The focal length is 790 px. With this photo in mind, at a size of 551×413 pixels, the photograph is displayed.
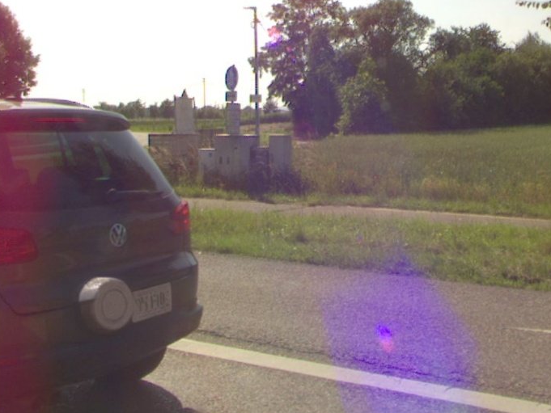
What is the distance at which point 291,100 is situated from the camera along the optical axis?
235 feet

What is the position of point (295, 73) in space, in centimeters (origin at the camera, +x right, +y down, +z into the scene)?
(192, -1177, 7210)

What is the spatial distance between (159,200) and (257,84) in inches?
1073

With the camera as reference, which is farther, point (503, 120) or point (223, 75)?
point (503, 120)

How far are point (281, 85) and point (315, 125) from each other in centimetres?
459

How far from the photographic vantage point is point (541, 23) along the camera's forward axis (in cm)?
946

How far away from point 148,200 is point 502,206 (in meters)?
11.8

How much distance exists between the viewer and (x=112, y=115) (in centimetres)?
439

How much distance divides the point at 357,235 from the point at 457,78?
148ft

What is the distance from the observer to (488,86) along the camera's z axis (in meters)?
54.0

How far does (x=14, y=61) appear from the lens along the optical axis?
252ft

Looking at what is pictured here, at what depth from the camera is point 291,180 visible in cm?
1823

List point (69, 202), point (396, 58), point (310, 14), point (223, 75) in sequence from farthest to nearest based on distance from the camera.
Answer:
point (310, 14) → point (396, 58) → point (223, 75) → point (69, 202)

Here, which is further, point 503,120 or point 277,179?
point 503,120

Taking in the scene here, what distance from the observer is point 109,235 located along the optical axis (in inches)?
152

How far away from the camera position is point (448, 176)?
57.5 ft

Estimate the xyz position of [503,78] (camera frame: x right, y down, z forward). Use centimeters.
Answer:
(1639, -879, 5563)

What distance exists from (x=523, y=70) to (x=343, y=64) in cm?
1715

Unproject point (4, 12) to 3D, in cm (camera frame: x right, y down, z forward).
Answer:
(-2647, -1832, 7794)

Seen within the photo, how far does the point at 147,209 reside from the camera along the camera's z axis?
4.08m

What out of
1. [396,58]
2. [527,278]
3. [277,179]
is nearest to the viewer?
[527,278]

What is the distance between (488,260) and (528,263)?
0.61m
